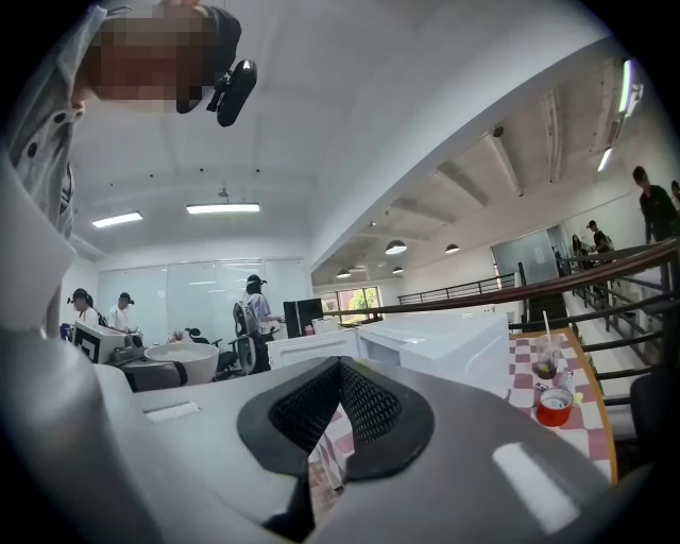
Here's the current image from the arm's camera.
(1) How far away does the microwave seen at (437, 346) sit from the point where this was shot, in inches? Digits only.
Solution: 10.1
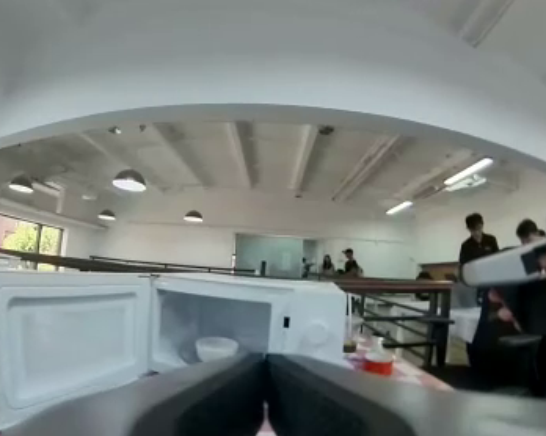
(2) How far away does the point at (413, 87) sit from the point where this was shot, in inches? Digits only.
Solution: 63.4
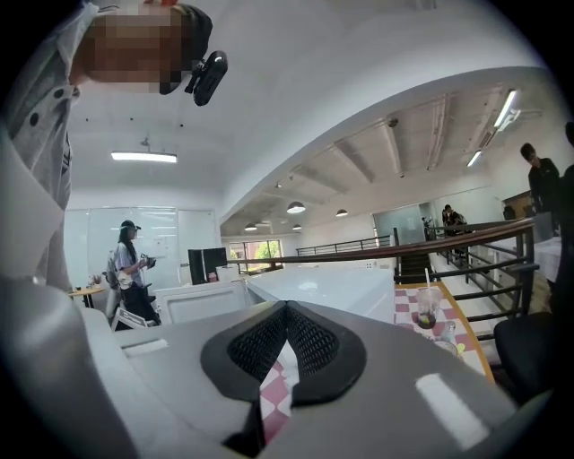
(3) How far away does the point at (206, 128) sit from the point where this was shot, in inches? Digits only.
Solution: 84.1
